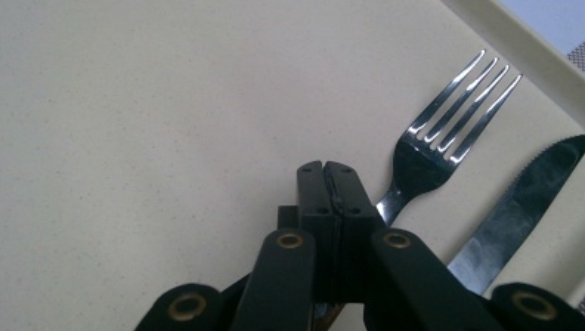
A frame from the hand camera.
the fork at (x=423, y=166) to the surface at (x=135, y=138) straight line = 10.8 cm
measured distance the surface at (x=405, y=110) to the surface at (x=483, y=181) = 4.1 cm
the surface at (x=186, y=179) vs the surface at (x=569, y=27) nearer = the surface at (x=186, y=179)
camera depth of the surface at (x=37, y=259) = 9.7 cm
